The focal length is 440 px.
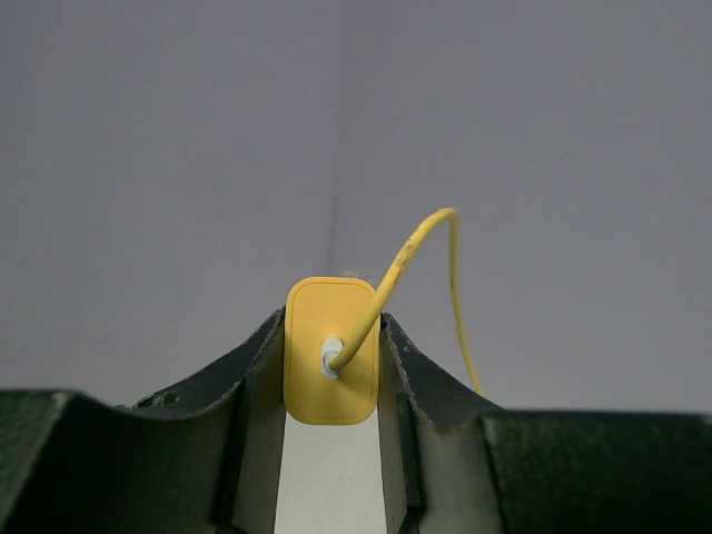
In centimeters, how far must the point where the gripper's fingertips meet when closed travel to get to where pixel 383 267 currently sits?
42.9

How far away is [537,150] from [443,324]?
0.268 meters

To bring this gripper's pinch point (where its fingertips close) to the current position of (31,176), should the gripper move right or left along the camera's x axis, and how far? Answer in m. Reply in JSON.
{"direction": "left", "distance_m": 0.177}

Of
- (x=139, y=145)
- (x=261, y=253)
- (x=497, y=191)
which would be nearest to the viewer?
(x=139, y=145)

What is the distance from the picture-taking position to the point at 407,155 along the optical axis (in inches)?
17.65

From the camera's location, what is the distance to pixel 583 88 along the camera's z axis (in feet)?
1.049

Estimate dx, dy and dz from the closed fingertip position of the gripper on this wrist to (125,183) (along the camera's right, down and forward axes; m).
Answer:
(-0.152, -0.078, 0.149)

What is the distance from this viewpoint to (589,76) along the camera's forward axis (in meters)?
0.314

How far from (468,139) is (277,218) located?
216mm

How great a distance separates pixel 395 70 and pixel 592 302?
0.289 m

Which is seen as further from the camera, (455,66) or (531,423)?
(455,66)

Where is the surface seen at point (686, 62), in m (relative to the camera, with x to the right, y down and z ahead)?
(0.215, -0.134, 0.279)

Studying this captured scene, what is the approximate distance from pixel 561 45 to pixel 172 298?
1.242ft

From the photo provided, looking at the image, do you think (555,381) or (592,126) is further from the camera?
(555,381)

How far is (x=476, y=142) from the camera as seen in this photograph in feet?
1.294

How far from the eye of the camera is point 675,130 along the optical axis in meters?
0.300

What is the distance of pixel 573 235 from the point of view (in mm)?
390

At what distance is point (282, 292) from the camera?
57.7 cm

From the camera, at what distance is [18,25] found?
208 millimetres

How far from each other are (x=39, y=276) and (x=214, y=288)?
178 millimetres

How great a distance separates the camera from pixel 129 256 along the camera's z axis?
1.087ft

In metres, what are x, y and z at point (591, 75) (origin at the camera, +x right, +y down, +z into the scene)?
(0.172, -0.141, 0.313)

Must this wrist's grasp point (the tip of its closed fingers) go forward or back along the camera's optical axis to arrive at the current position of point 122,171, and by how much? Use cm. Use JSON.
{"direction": "forward", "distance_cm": 14.3}

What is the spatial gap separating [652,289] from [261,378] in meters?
0.400

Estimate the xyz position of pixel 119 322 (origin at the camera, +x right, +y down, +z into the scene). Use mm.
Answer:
(-193, 43, 355)

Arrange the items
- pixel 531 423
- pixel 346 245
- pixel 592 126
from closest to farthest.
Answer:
pixel 531 423 < pixel 592 126 < pixel 346 245

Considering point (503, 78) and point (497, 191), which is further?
point (497, 191)
